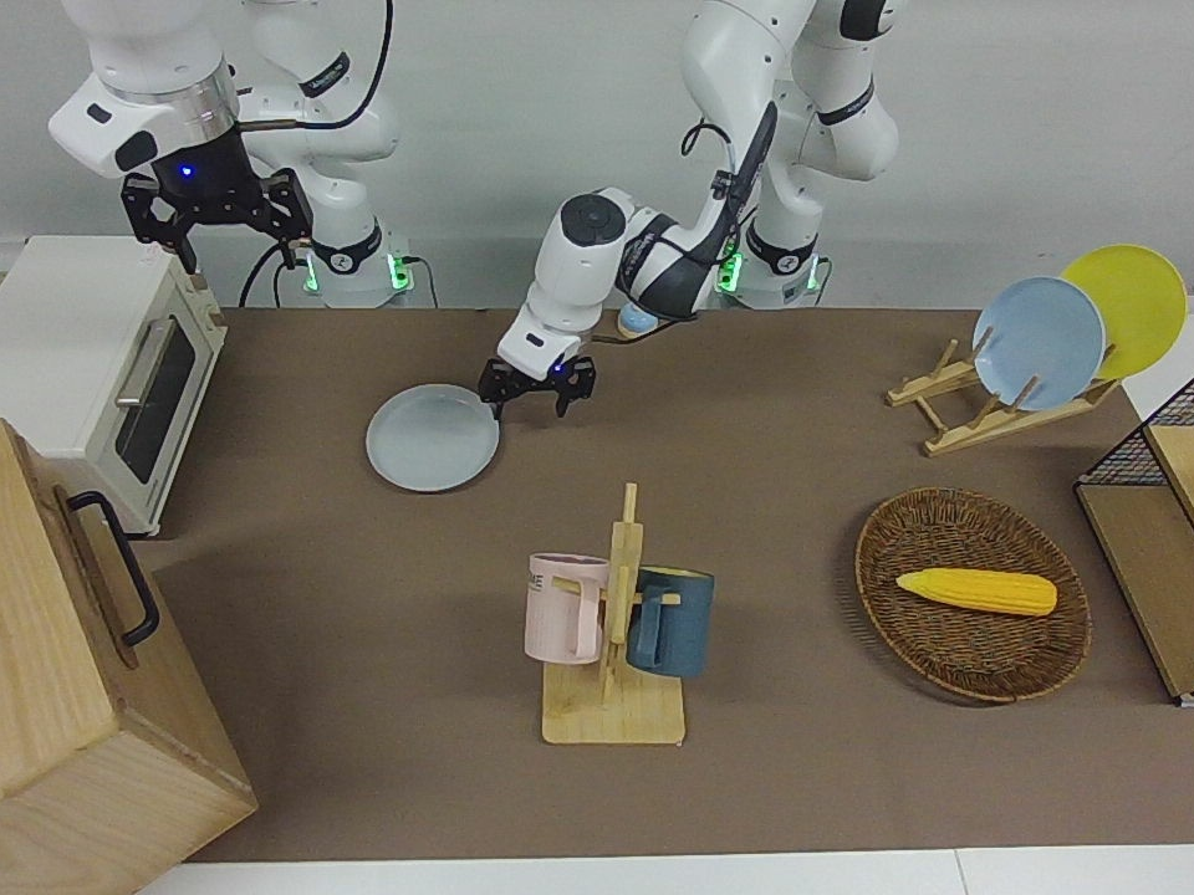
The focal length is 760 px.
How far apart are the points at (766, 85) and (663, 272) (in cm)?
22.5
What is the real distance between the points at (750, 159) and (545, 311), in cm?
27.8
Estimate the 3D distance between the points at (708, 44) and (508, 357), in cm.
39.6
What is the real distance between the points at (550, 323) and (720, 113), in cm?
29.1
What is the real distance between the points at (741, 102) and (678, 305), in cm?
22.2
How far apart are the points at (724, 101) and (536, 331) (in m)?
0.319
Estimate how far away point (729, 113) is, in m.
0.818
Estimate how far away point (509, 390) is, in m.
0.999
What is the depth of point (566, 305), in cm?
84.2
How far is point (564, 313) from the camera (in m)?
0.856
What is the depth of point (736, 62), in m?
0.801
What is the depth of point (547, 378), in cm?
95.3
